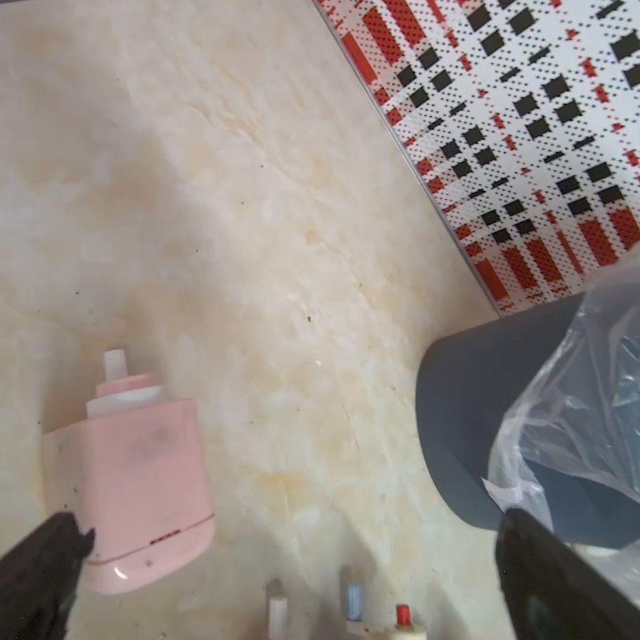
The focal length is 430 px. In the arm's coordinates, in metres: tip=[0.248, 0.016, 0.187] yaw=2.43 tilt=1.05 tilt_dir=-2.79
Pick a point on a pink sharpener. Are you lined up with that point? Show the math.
Pink sharpener: pixel (141, 476)
Going straight down, the gripper lands at: (116, 512)
Offset right in the picture ≈ 0.008 m
Offset up in the picture ≈ 0.012 m
Picture right, in the arm's axes = (cos(yaw), sin(yaw)) = (cos(2.43), sin(2.43)) = (-0.757, 0.653)
Picture up, in the arm's axes = (-sin(yaw), cos(yaw)) = (-0.653, -0.757)
Move = offset right × picture right + offset up × picture up = 0.008 × (-0.757, 0.653) + 0.012 × (-0.653, -0.757) = (-0.014, -0.004) m
Goal = tip + move = (0.248, 0.016) + (-0.014, -0.004) = (0.234, 0.012) m
Length of the move = √((-0.014)² + (-0.004)²) = 0.015 m
Lined up (within 0.02 m)? 0.015 < 0.02, so yes
